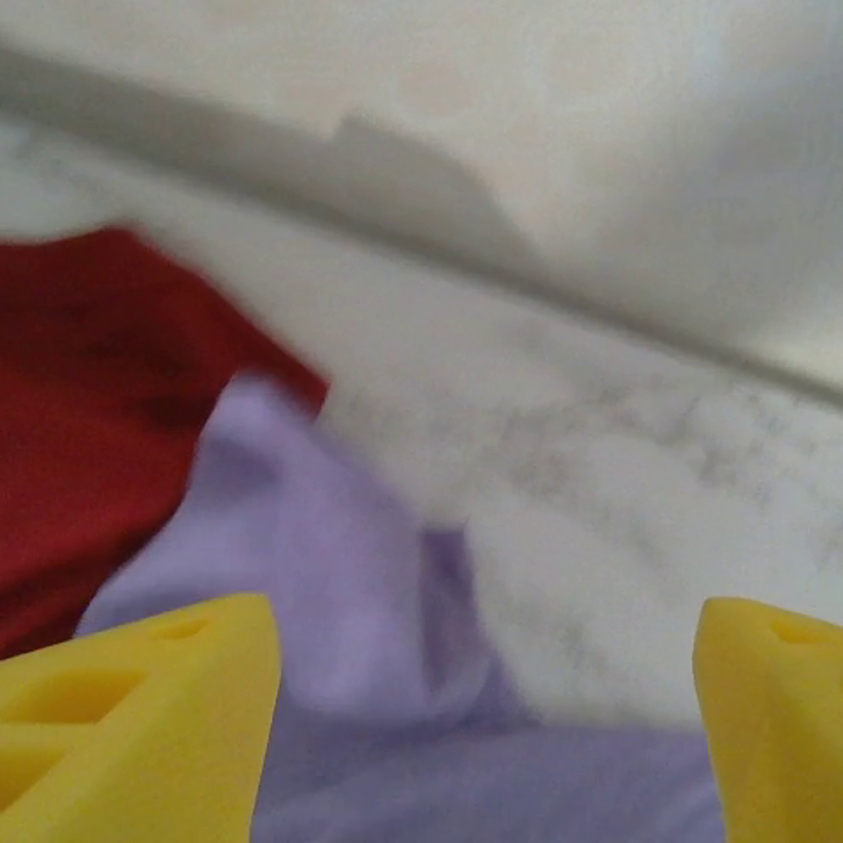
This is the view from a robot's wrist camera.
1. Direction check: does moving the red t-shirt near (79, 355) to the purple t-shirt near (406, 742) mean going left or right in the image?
right
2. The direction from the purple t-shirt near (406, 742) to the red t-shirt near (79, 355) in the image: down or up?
up
